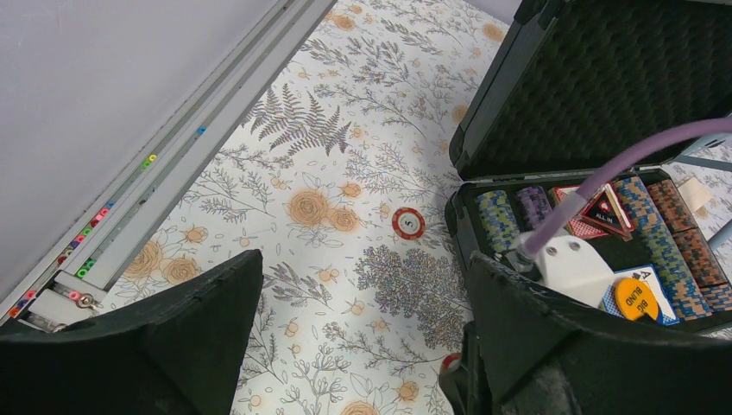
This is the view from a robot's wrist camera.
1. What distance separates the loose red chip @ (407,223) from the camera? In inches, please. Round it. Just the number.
17
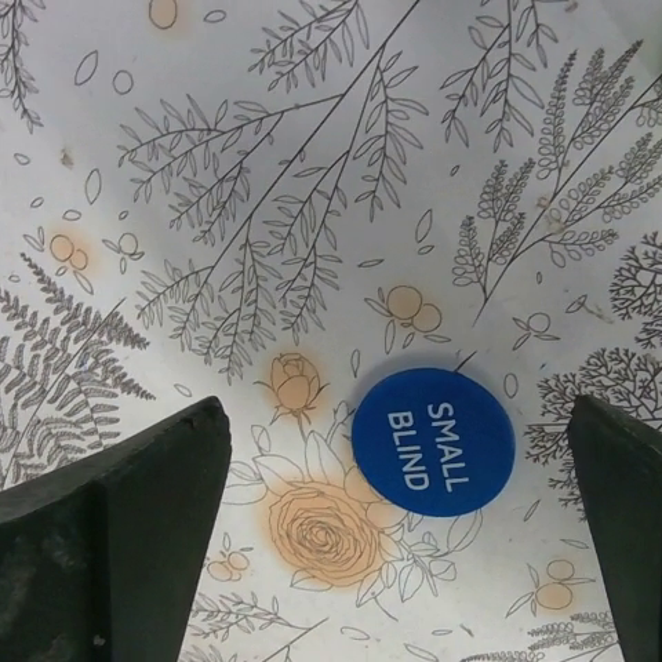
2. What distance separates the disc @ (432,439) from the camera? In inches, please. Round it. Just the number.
7
